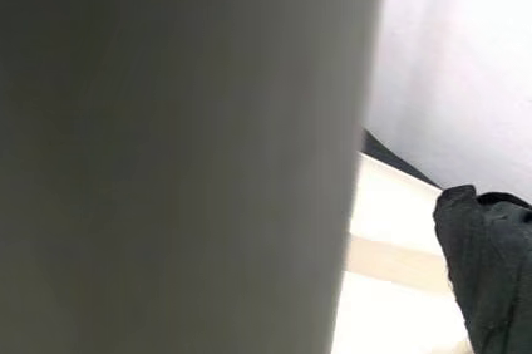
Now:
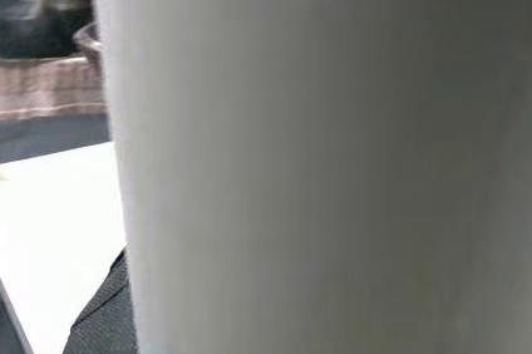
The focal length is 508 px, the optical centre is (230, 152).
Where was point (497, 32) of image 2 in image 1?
out of view
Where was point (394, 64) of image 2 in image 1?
out of view
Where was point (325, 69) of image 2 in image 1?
out of view
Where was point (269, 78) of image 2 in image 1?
out of view
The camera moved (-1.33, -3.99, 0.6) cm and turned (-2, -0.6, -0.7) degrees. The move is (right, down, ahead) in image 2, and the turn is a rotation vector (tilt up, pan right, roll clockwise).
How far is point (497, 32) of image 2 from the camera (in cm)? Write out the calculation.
Same point in image 1: out of view, so can't triangulate
Depth ≈ 3.8 cm
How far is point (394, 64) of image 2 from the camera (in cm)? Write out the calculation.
Same point in image 1: out of view, so can't triangulate
Depth ≈ 3.9 cm
